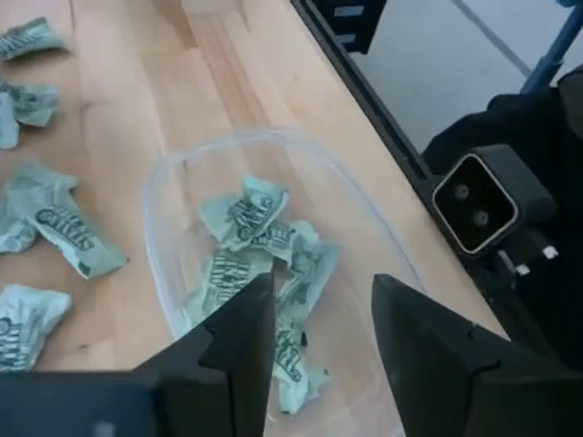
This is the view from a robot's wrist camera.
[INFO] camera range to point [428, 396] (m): 0.07
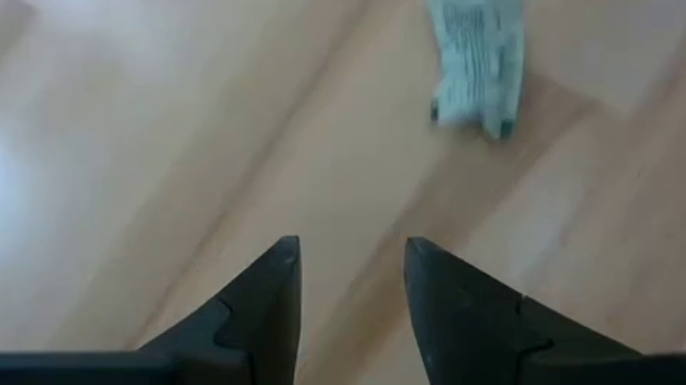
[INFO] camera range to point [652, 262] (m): 0.14
